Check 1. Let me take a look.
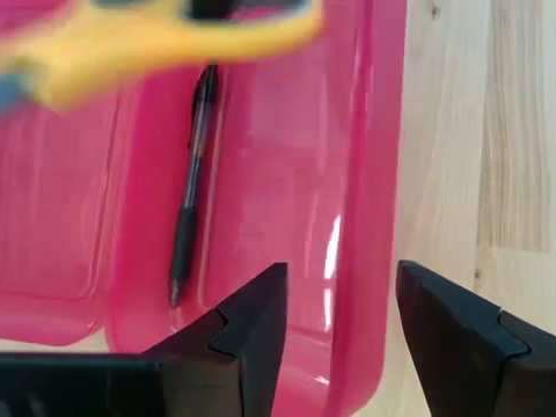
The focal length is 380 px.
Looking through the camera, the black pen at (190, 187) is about 0.210 metres away.
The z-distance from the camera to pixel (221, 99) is 0.217 metres.
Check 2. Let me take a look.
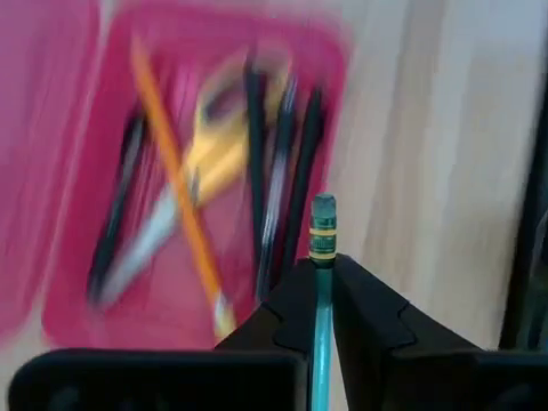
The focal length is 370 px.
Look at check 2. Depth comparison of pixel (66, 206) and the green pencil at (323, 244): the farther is pixel (66, 206).
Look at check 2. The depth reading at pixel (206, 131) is 0.228 metres.
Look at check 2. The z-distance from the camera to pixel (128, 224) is 0.234 metres.
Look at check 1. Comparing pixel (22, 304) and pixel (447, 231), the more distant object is pixel (22, 304).
